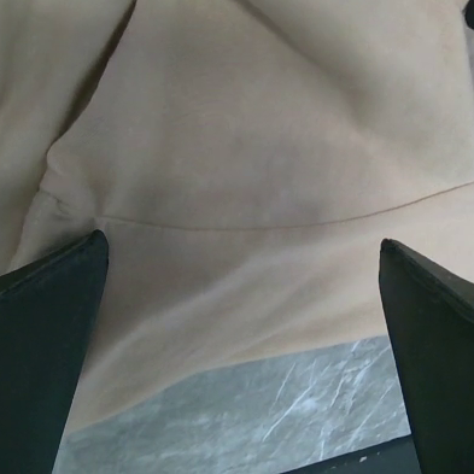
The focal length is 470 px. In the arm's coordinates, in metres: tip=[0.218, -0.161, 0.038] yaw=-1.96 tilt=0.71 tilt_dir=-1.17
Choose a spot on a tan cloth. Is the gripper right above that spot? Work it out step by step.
Tan cloth: at (287, 112)
Going straight down, the gripper lands at: (204, 213)
Offset right in the picture ≈ 0.033 m
Offset up in the picture ≈ 0.033 m
Picture right, in the arm's axes = (cos(yaw), sin(yaw)) = (cos(-1.96), sin(-1.96)) = (-0.379, -0.925)
Picture up, in the arm's axes = (-sin(yaw), cos(yaw)) = (0.925, -0.379)
Move = offset right × picture right + offset up × picture up = 0.033 × (-0.379, -0.925) + 0.033 × (0.925, -0.379) = (0.018, -0.043) m
Target = tip + move = (0.218, -0.161) + (0.018, -0.043) = (0.236, -0.204) m
Length of the move = √(0.018² + (-0.043)²) = 0.047 m
Lined up (within 0.02 m)? 0.047 ≥ 0.02, so no
